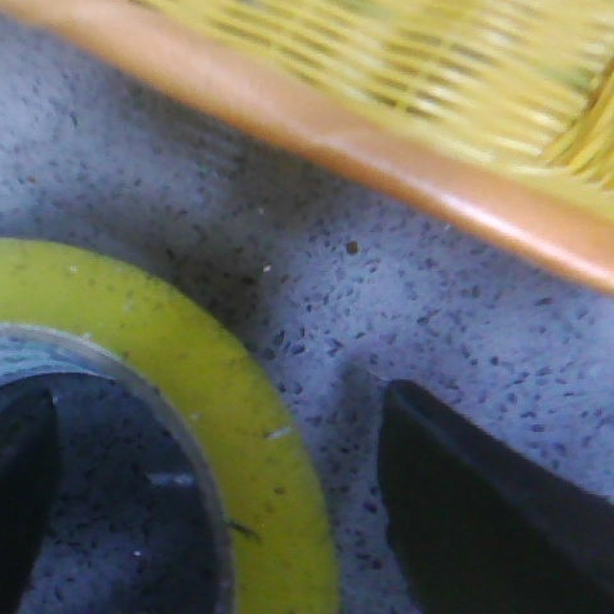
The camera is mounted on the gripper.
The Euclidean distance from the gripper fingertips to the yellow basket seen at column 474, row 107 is 0.08m.
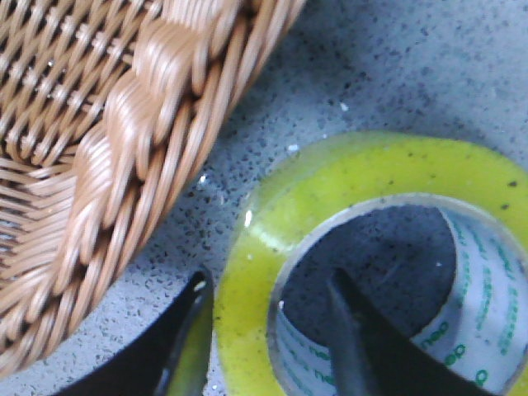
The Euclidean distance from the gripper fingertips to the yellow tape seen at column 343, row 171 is 0.04m.
